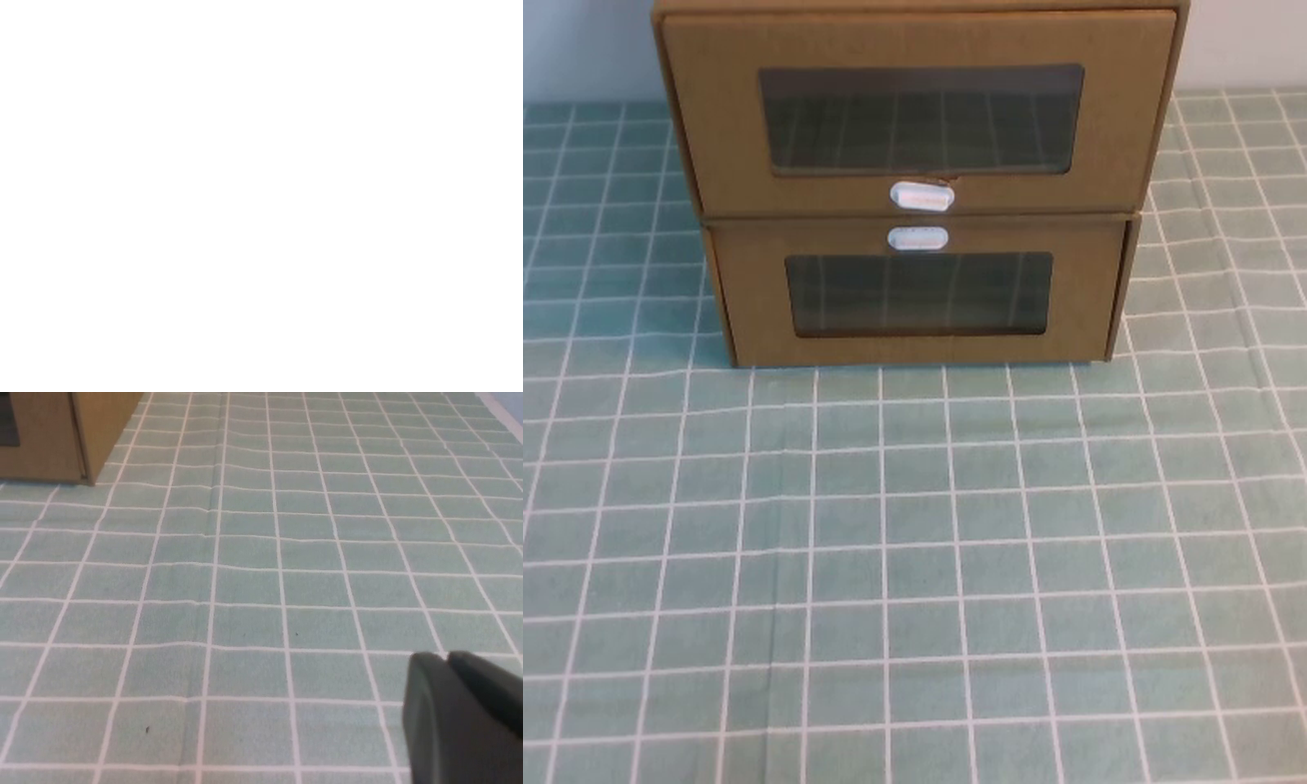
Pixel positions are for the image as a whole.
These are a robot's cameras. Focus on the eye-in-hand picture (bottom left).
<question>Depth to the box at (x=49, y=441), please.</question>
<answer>405 mm</answer>
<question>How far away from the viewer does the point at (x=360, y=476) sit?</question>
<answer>471 mm</answer>
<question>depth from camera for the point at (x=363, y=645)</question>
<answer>302 mm</answer>
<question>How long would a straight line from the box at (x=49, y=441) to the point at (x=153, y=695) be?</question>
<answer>252 mm</answer>
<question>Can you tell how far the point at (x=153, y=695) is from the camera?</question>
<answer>267 mm</answer>
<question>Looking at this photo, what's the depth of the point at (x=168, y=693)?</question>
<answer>269 mm</answer>
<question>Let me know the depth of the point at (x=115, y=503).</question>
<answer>416 mm</answer>
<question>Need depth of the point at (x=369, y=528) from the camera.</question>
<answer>403 mm</answer>
